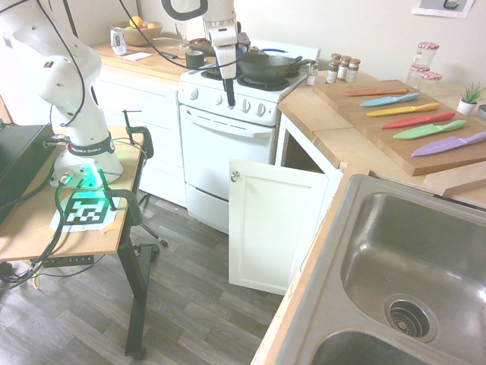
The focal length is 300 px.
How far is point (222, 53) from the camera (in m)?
0.746
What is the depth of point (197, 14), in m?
0.725
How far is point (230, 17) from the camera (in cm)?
75.0
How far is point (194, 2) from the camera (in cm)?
70.1
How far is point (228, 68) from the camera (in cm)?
76.5
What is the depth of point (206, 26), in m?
0.763
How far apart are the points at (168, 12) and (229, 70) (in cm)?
19.7
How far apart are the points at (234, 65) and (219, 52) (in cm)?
4.9
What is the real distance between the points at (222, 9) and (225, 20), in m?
0.026
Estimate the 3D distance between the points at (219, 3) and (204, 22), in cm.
6.6
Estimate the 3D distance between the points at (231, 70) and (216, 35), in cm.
8.9
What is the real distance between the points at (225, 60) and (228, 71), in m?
0.028
